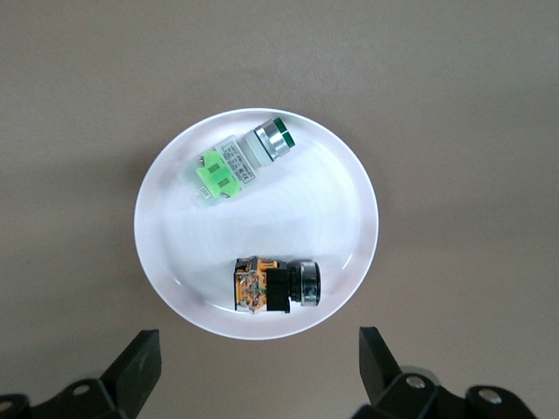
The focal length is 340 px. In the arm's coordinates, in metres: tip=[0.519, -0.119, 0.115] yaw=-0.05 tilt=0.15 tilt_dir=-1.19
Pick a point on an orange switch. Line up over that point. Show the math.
Orange switch: at (277, 285)
Where the gripper would land: (257, 247)
Error right in the image ≈ 0.014 m
Error up in the image ≈ -0.020 m
Image right, in the arm's axes = (cos(yaw), sin(yaw)) = (cos(-0.05), sin(-0.05)) = (0.999, -0.050)
Image up, in the arm's axes = (-sin(yaw), cos(yaw)) = (0.050, 0.999)
Move = error right * image right + error up * image up = 0.014 * (0.999, -0.050) + (-0.020) * (0.050, 0.999) = (0.013, -0.021) m
Target = tip + move = (0.519, -0.119) + (0.013, -0.021) = (0.532, -0.140) m
Distance to move = sqrt(0.013^2 + (-0.021)^2) = 0.025 m
Already lined up (within 0.02 m)? 0.025 >= 0.02, so no
